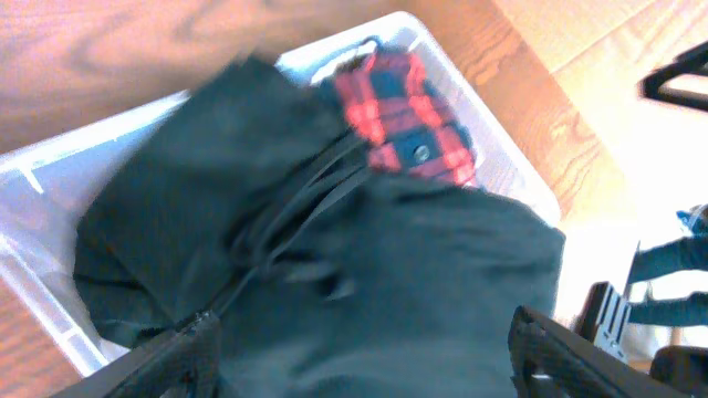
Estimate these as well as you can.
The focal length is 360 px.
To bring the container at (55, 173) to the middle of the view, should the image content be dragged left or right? right
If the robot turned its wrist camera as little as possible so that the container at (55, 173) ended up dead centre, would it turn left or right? left
